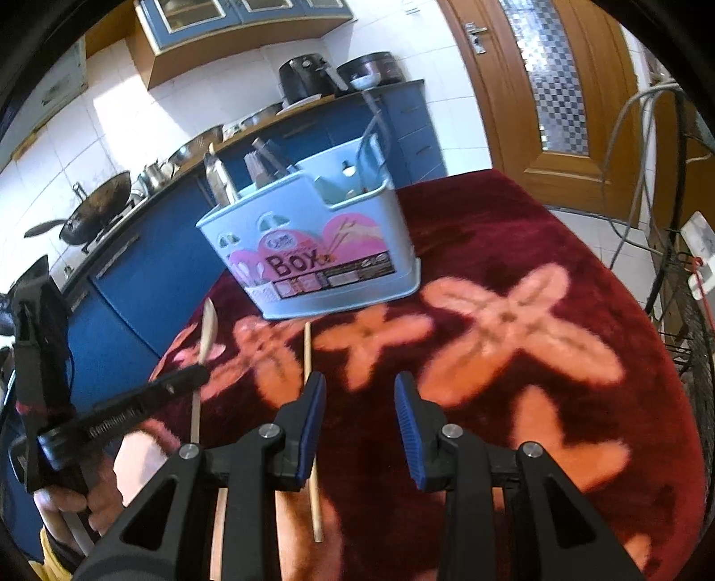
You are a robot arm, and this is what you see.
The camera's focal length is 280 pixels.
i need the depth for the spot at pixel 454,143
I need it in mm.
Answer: 1282 mm
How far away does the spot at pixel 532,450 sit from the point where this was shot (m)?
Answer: 0.063 m
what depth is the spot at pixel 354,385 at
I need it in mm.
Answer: 195 mm
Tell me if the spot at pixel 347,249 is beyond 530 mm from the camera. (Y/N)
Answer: N
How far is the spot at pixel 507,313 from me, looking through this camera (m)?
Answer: 0.191 m
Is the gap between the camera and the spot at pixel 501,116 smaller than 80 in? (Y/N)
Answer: Y
